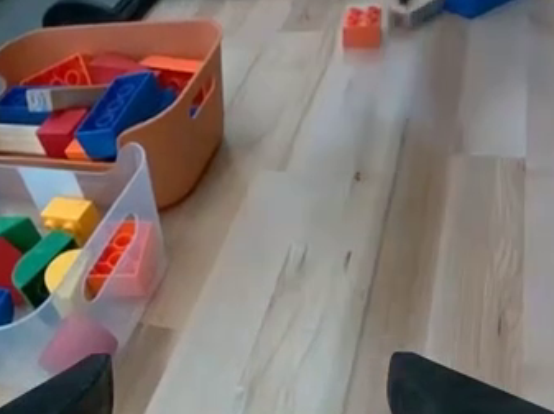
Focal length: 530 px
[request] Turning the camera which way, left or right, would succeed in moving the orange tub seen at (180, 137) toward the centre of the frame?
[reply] left
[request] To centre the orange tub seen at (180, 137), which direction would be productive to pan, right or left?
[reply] left
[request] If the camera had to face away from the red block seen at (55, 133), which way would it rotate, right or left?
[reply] right
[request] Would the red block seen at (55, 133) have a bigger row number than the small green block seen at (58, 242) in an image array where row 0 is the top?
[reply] no
